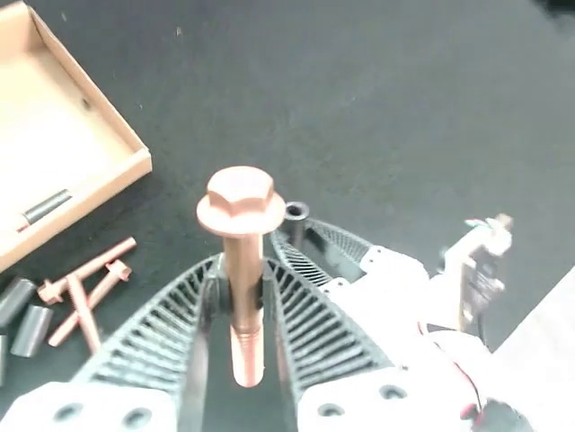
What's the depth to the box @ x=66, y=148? 349 mm
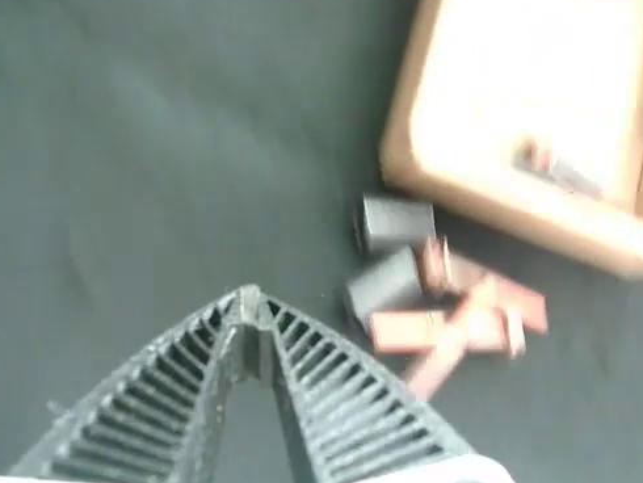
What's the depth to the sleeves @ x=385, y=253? 265 mm
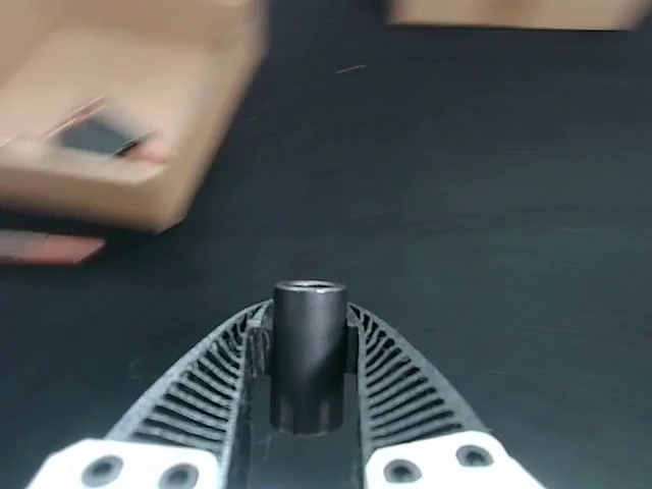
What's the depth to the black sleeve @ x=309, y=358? 118 mm
